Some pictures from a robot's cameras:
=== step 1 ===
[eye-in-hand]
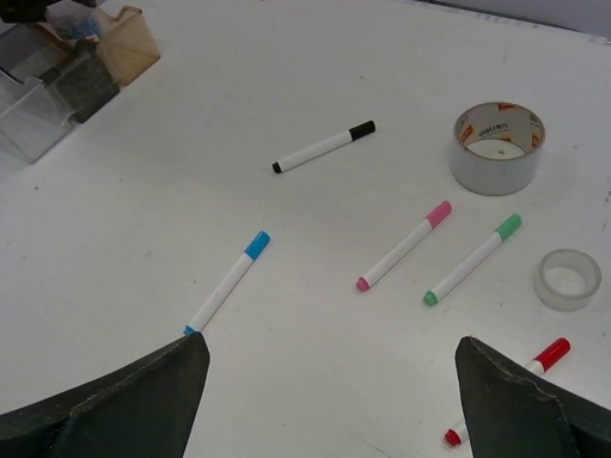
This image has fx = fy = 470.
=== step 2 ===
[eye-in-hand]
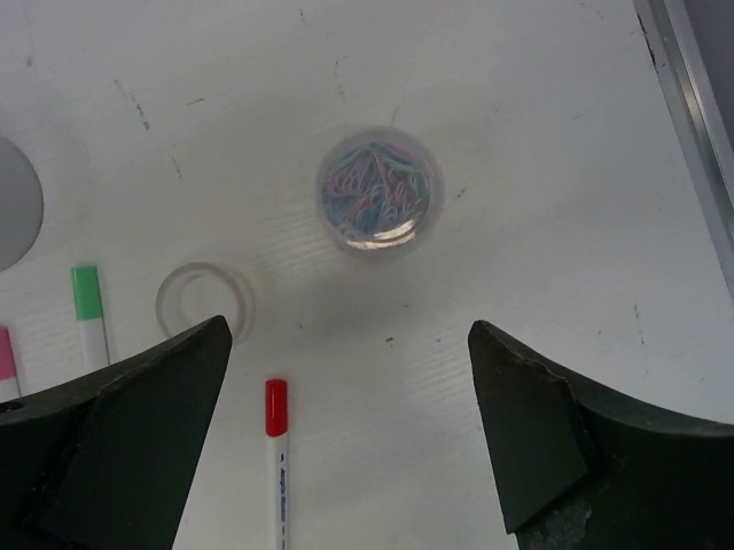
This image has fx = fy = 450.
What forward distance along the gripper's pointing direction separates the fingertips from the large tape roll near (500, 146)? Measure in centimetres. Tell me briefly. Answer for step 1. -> About 34.7 centimeters.
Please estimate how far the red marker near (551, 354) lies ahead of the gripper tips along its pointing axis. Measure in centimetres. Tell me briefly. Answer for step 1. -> I'd say 11.0 centimeters.
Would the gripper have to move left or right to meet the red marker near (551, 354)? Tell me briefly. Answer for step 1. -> Going by the photo, right.
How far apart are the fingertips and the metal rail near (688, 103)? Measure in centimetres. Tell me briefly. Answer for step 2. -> Around 25.1 centimeters to the metal rail near (688, 103).
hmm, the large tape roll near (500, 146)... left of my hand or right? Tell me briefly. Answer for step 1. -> Pretty sure it's right.
